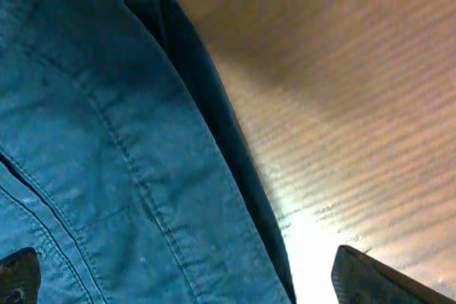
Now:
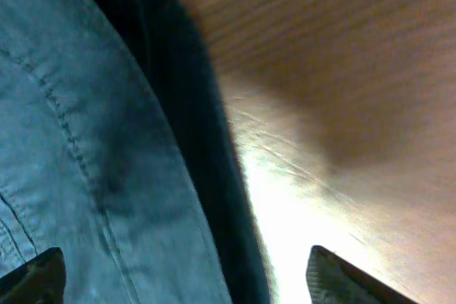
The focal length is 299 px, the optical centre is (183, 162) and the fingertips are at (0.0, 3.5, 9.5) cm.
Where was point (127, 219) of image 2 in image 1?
[166, 185]
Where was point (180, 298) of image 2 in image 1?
[217, 246]
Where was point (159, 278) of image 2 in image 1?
[197, 231]
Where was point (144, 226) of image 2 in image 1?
[181, 189]
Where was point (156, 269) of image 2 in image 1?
[194, 224]
